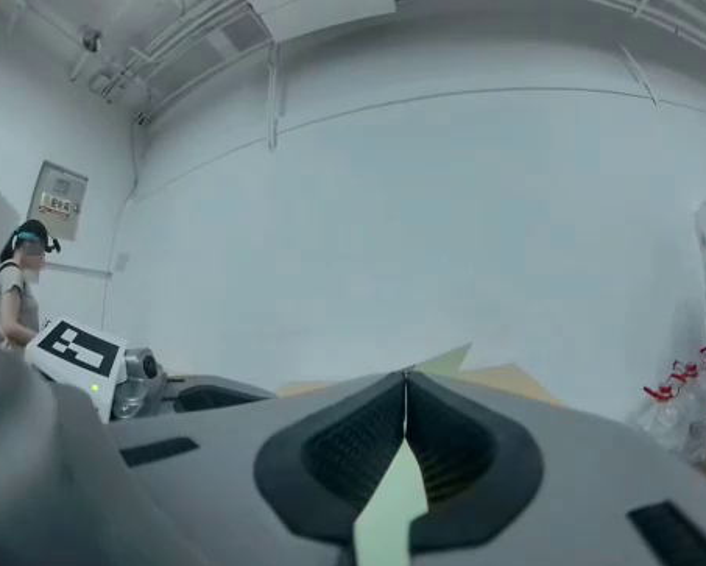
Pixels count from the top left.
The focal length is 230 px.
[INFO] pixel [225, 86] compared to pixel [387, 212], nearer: Pixel [387, 212].
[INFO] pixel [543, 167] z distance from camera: 79.5 centimeters.
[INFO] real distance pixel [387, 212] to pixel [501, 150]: 64.3 centimeters.
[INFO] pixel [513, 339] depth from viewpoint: 83.4 centimeters.
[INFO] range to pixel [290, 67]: 134.9 centimeters.
